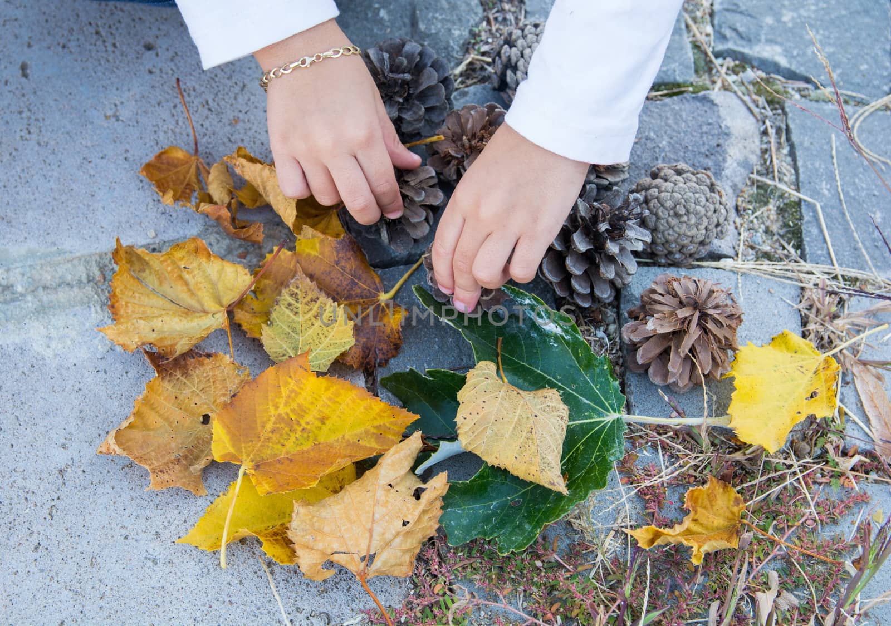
Give an estimate of the overall length of the orange autumn leaf located at (x=302, y=425). No need to be exact. -> 9 centimetres
How wide does the brown pine cone located at (x=683, y=331) measure? No need to be exact. -> 6 centimetres
How wide is the orange autumn leaf located at (x=302, y=425) from the gripper's point of view? No need to be exact. -> 6 centimetres
Tell me the width of the green leaf located at (x=586, y=434) in the real world. No need to be exact. -> 11 centimetres
What depth would a depth sensor at the camera report for the gray paving stone located at (x=752, y=329)? No need to be exact. -> 46 centimetres
How broad is the gray paving stone located at (x=752, y=329)? No need to be exact. -> 8 centimetres
How far into the scene is the orange autumn leaf located at (x=302, y=425), counting from the camera? No need to be exact. -> 38 centimetres
